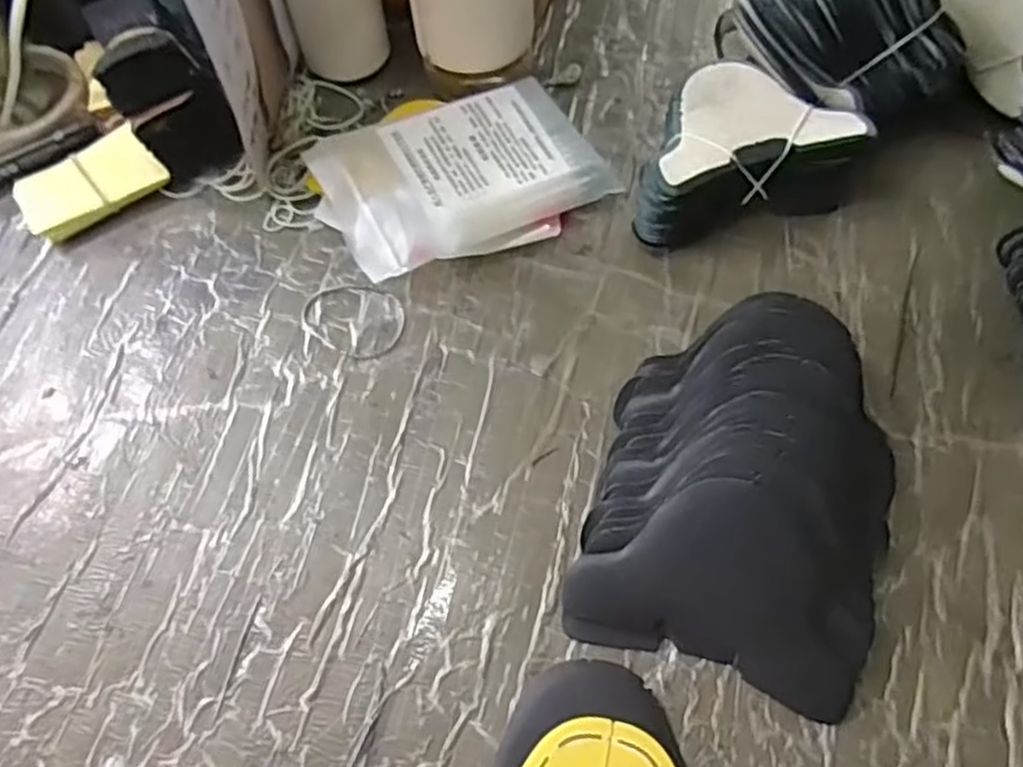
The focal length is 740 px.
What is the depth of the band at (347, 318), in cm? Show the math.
Edges: (301, 323), (406, 323)
True size ≈ 6.5 cm
Apparent size = 406 - 301 = 105 px
Depth = focal length × true size / apparent size = 740 × 6.5 / 105 = 45.8 cm
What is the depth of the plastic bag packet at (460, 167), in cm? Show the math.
Edges: (326, 221), (587, 141)
True size ≈ 17.6 cm
Apparent size = √((587 - 326)² + (221 - 141)²) = 273 px
Depth = focal length × true size / apparent size = 740 × 17.6 / 273 = 47.7 cm
